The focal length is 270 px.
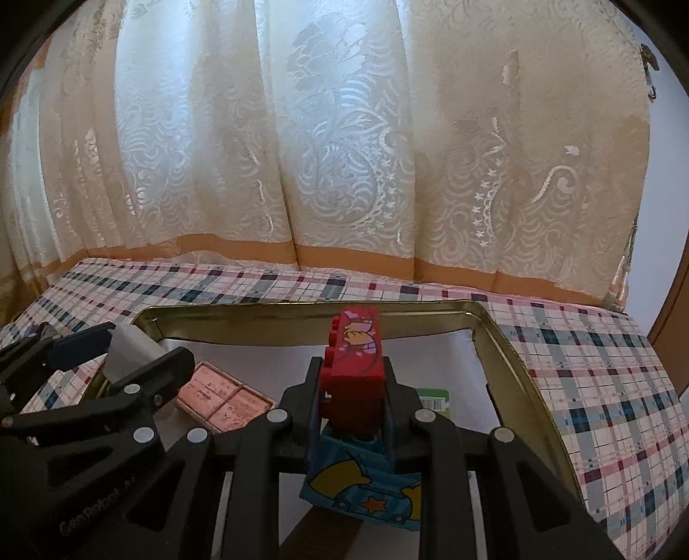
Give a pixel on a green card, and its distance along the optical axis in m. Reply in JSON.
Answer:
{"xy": [432, 399], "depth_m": 0.143}

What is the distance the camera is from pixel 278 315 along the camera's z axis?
0.197 metres

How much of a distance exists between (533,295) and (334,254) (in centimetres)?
26.2

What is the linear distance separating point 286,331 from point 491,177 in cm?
24.4

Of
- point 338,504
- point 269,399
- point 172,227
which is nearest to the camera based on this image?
point 338,504

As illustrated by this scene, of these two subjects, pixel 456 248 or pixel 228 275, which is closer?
pixel 456 248

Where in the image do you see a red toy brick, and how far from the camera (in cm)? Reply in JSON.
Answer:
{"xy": [355, 366], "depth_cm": 9.5}

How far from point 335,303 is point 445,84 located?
0.763ft

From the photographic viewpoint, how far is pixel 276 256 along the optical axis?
0.332 metres

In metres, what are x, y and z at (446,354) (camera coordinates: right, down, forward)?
(0.079, 0.046, 0.198)

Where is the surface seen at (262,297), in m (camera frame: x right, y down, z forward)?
(-0.096, 0.001, 0.287)

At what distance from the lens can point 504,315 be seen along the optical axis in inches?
10.16

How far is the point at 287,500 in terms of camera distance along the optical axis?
0.375 feet

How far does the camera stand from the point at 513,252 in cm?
25.9

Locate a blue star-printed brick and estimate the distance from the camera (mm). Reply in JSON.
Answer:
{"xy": [365, 491], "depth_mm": 89}

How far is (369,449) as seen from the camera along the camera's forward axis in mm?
95

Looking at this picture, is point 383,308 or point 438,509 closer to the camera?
point 438,509

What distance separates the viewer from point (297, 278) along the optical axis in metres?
0.316

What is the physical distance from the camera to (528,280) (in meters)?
0.272

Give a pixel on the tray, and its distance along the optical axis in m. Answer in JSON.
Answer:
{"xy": [508, 358], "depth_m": 0.152}

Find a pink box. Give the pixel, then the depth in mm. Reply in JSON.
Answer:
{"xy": [223, 396], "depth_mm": 152}

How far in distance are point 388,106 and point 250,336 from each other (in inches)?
9.37
